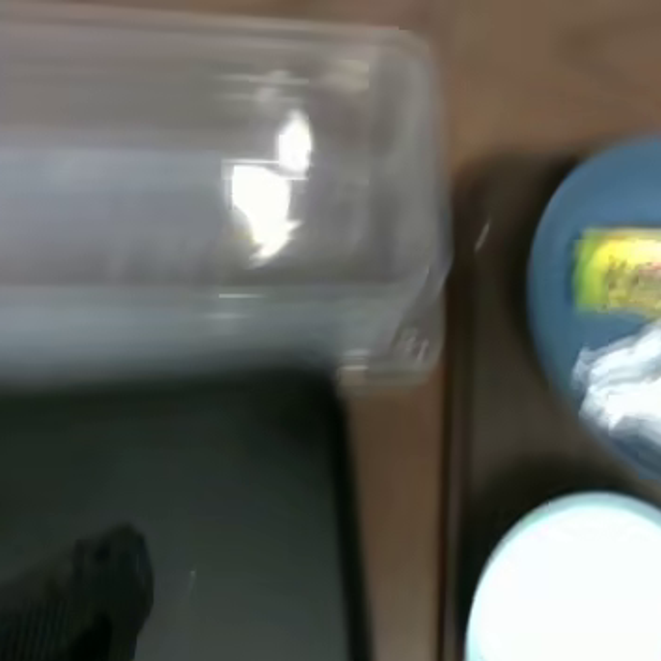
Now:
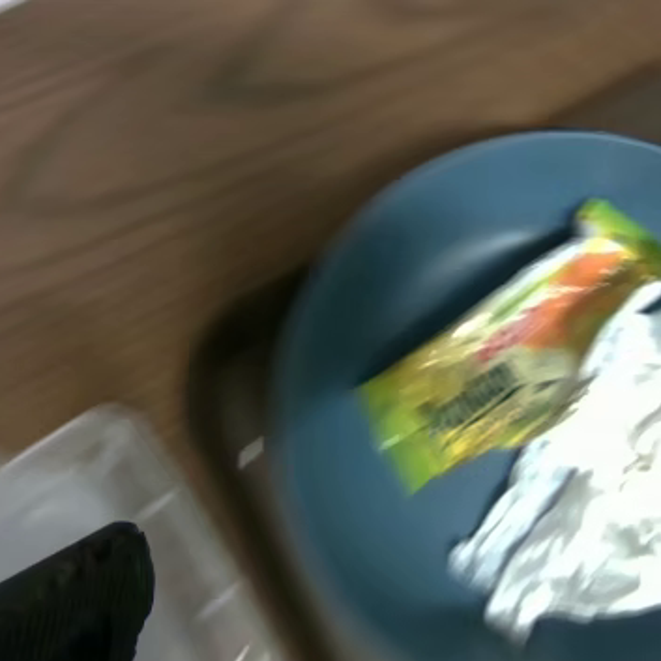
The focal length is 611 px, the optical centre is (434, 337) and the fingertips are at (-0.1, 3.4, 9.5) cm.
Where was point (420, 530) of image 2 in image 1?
[573, 333]
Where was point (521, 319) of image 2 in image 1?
out of view
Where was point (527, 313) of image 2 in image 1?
out of view
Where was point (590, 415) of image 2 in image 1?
out of view
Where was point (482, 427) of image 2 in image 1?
[636, 299]
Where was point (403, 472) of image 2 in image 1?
[579, 298]
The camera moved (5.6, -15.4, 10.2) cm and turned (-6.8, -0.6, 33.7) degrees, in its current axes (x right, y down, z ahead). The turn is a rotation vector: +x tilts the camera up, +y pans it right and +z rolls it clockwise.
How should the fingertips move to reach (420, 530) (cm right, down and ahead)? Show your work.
In image 1: (573, 333)
Lens distortion: small
Without the rotation = (573, 333) rotated by (6.8, 0.6, -33.7) degrees = (535, 184)
Shift in y = 184 - 530 = -346 px
Pixels from centre = 184 - 337 = -153 px
Depth = (focal length * move down - pixels from centre * move ahead) / shift = (611 * (-15.4) - (-153) * 10.2) / (-346) = (-9409.4 - (-1560.6)) / (-346) = -7848.8 / (-346) = 22.7 cm
Right of the camera = (x - centre x) * depth / focal length = (420 - 434) * 22.7 / 611 = -0.5 cm
Down from the camera = (y - centre y) * depth / focal length = (530 - 337) * 22.7 / 611 = 7.2 cm
From the fingertips = (right, down, depth) - fingertips = (-0.5, 7.2, 22.7) - (-0.1, 3.4, 9.5) = (-0.4, 3.8, 13.2) cm
Between the fingers? no
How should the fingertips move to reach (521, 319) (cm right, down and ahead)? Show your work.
In image 1: out of view, so can't triangulate
Depth ~ 23.1 cm
Right of the camera = (x - centre x) * depth / focal length = (521 - 434) * 23.1 / 611 = 3.3 cm
Down from the camera = (y - centre y) * depth / focal length = (319 - 337) * 23.1 / 611 = -0.7 cm
From the fingertips = (right, down, depth) - fingertips = (3.3, -0.7, 23.1) - (-0.1, 3.4, 9.5) = (3.4, -4.1, 13.6) cm
Between the fingers? no
